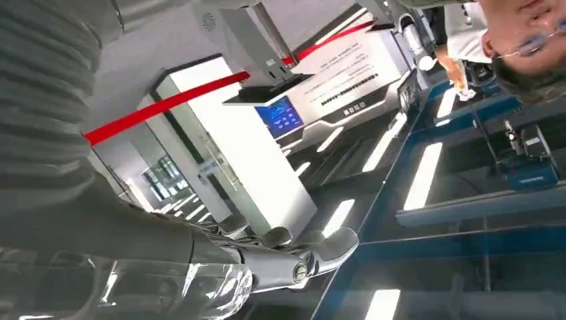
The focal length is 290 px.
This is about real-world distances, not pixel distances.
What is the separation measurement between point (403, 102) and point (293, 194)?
2.36m

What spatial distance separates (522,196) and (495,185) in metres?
0.81

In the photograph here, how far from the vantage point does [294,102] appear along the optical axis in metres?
8.08

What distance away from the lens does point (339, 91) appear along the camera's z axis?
7.10 meters

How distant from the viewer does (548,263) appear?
1.80 meters

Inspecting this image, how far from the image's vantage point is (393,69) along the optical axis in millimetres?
6092

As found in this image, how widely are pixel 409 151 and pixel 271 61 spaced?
309.3cm

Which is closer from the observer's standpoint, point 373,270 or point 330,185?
point 373,270

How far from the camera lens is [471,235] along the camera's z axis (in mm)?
1992

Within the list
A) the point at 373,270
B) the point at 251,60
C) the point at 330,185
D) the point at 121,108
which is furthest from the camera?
the point at 330,185

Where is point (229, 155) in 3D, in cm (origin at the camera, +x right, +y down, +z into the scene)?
(-65.2, -8.8, 351.8)

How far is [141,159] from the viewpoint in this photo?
5812mm

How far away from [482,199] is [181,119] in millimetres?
3263

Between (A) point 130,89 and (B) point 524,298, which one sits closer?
(B) point 524,298

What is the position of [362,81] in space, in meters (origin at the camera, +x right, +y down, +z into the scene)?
(1.803, -1.869, 6.616)

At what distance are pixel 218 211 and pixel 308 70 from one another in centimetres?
454.2

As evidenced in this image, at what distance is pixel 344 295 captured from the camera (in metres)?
2.39

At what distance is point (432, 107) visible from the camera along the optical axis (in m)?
4.96

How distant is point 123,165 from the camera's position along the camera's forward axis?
19.112 ft

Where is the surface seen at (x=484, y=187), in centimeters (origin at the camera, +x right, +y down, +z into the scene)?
(201.4, 24.9, 287.1)

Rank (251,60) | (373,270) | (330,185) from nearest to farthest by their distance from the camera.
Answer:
(251,60), (373,270), (330,185)

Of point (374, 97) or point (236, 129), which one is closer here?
point (236, 129)

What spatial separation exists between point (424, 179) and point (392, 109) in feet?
12.31
